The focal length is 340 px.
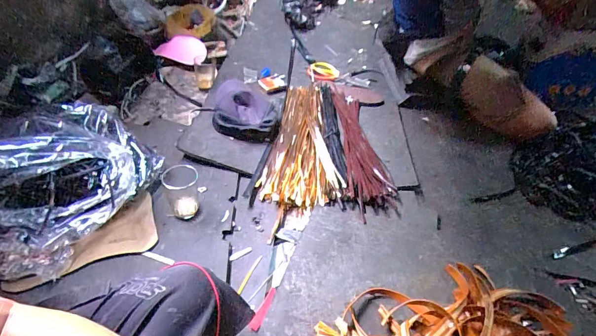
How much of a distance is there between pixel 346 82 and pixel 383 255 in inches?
27.84

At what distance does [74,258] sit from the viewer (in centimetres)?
59.6

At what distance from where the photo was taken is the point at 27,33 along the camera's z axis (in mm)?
913

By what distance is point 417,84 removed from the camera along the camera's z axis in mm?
1057

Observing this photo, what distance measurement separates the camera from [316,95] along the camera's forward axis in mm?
1082

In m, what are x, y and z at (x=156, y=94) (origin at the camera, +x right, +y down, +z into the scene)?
(-0.444, -0.231, 1.055)

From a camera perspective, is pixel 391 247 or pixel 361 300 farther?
pixel 391 247

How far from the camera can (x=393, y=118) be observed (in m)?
1.020

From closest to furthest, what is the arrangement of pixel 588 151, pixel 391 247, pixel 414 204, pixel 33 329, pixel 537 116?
pixel 33 329 < pixel 391 247 < pixel 414 204 < pixel 588 151 < pixel 537 116

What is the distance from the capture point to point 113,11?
1.212m

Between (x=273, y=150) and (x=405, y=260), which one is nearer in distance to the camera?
(x=405, y=260)

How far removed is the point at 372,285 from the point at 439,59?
2.385 feet

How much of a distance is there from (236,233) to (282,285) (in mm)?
143

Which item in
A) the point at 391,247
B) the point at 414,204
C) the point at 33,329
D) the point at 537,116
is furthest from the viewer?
the point at 537,116

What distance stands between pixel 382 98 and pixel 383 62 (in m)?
0.162

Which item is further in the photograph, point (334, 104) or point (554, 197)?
point (334, 104)

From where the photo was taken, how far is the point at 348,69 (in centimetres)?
127.2

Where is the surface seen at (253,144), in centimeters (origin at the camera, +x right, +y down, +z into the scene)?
(-11.7, -6.4, 89.8)

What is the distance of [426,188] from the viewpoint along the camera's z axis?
0.789 m

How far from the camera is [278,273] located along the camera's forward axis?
2.079 feet

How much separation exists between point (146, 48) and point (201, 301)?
0.986 meters

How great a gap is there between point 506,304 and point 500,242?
150 millimetres

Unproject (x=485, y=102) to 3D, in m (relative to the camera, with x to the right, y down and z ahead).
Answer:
(0.550, -0.192, 0.988)
